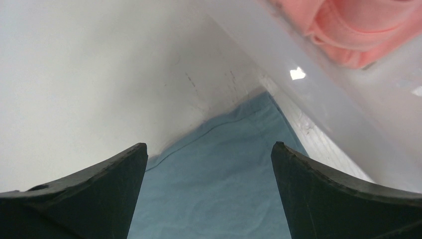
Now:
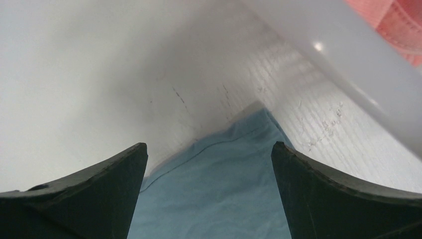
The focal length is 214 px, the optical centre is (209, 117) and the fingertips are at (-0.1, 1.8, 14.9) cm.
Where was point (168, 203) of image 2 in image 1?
[177, 180]
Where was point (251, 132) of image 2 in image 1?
[253, 112]
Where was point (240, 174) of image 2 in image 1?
[243, 153]
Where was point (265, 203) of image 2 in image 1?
[266, 182]
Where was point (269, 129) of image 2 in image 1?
[270, 110]
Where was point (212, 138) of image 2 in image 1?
[219, 119]
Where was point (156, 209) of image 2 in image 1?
[165, 185]
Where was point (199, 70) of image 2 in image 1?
[209, 57]
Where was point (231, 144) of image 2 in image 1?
[236, 124]
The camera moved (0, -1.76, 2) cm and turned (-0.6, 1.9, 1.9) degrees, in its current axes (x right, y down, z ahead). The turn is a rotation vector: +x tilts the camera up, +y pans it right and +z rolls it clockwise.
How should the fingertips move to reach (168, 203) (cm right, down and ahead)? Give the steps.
In image 1: (177, 180)
Lens distortion: small
With the camera's turn undone = (177, 180) rotated by (0.6, -1.9, -1.9) degrees = (172, 179)
Disparity in y = 179 - 203 = -24 px
Pixels from centre = 179 - 117 = 62 px
Depth = (focal length * move down - pixels from centre * move ahead) / disparity = (214 * (-1.76) - 62 * 2) / (-24) = (-376.64 - 124) / (-24) = -500.64 / (-24) = 20.9 cm
Right of the camera = (x - centre x) * depth / focal length = (168 - 209) * 20.9 / 214 = -4.0 cm
Down from the camera = (y - centre y) * depth / focal length = (203 - 117) * 20.9 / 214 = 8.4 cm
Offset = (right, down, depth) - fingertips = (-4.0, 8.4, 20.9) - (-0.1, 1.8, 14.9) = (-3.9, 6.6, 6.0) cm
Would the fingertips close on that exact spot? no
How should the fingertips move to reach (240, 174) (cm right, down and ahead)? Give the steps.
In image 1: (243, 153)
Lens distortion: small
With the camera's turn undone = (243, 153) rotated by (0.6, -1.9, -1.9) degrees = (237, 150)
Disparity in y = 150 - 174 = -24 px
Pixels from centre = 150 - 117 = 33 px
Depth = (focal length * move down - pixels from centre * move ahead) / disparity = (214 * (-1.76) - 33 * 2) / (-24) = (-376.64 - 66) / (-24) = -442.64 / (-24) = 18.4 cm
Right of the camera = (x - centre x) * depth / focal length = (240 - 209) * 18.4 / 214 = 2.7 cm
Down from the camera = (y - centre y) * depth / focal length = (174 - 117) * 18.4 / 214 = 4.9 cm
Offset = (right, down, depth) - fingertips = (2.7, 4.9, 18.4) - (-0.1, 1.8, 14.9) = (2.8, 3.1, 3.5) cm
Would the fingertips close on that exact spot? no
